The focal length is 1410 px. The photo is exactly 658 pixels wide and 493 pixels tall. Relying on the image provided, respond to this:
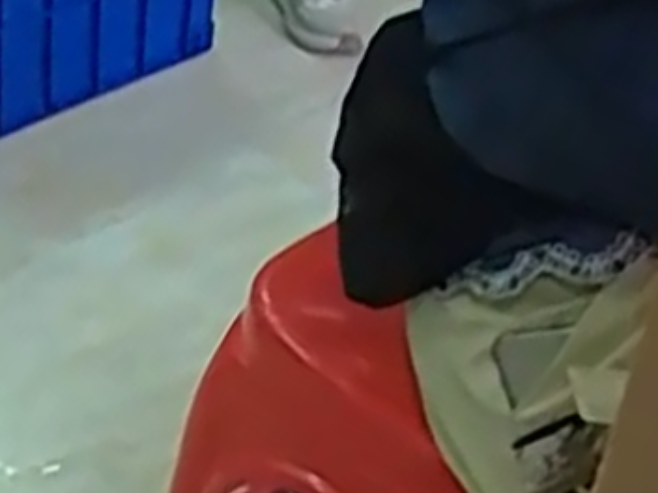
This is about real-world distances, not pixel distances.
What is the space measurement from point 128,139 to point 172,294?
0.964ft

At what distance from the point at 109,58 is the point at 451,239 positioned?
1.132m

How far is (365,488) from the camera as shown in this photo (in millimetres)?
892

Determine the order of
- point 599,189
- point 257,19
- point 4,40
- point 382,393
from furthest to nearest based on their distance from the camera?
1. point 257,19
2. point 4,40
3. point 382,393
4. point 599,189

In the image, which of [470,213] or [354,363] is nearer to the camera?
[470,213]

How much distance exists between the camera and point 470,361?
77.5 cm

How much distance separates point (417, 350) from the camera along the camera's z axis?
2.714 feet

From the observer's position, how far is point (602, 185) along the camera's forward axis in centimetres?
70.2

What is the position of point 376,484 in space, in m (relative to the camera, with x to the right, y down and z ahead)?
(0.028, 0.146, 0.887)

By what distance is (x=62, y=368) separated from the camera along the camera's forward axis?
1534 millimetres

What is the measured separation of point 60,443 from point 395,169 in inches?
30.40

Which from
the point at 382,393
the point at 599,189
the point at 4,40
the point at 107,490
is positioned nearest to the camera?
the point at 599,189

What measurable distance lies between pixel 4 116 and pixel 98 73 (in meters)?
0.159

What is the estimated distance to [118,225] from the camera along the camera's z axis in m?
1.693

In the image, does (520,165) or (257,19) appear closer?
(520,165)

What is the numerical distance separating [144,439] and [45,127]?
513mm

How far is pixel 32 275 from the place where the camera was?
5.318 feet

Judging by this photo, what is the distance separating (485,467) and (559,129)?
20.3 cm

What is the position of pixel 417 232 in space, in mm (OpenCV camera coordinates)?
(48, -8, 780)

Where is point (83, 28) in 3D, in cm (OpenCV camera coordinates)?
(-30.8, -27.4, 174.3)

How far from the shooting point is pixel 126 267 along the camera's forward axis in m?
1.646

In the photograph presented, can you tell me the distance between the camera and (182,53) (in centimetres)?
191.9

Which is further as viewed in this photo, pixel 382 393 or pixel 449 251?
pixel 382 393
